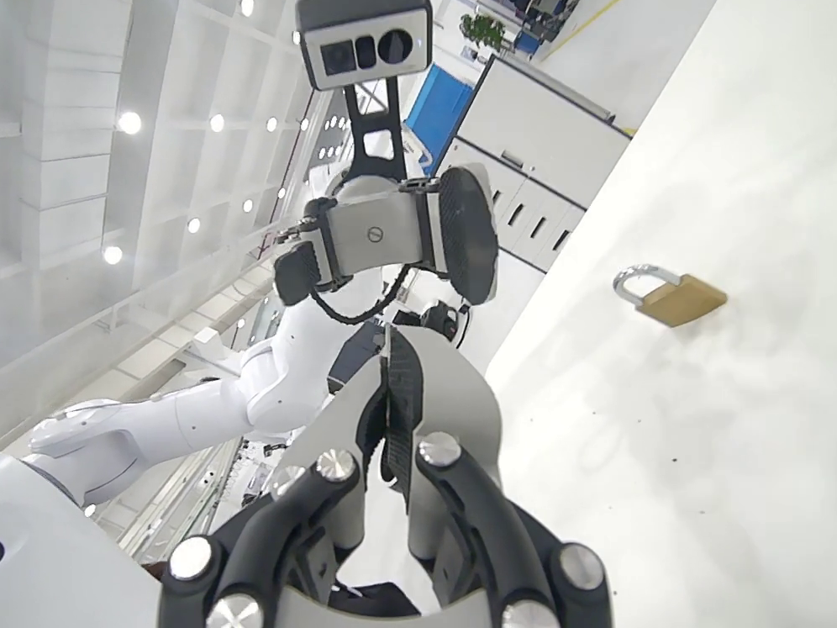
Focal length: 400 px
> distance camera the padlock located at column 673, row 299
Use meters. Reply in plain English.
The padlock located at column 673, row 299 is at a depth of 0.271 m.
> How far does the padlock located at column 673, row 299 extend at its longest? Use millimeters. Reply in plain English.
Physically, the padlock located at column 673, row 299 is about 63 mm in length.
